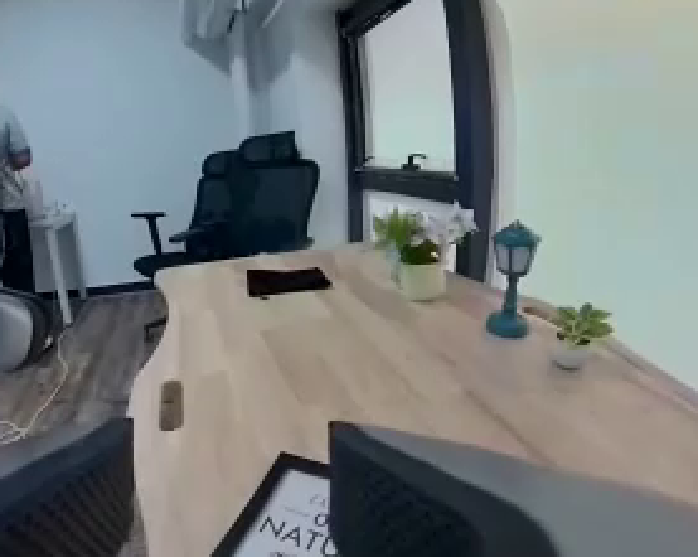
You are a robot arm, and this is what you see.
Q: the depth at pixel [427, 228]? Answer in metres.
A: 0.78
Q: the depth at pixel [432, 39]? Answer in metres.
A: 1.32
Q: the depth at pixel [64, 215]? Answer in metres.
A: 2.12
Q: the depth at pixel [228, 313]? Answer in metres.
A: 0.76
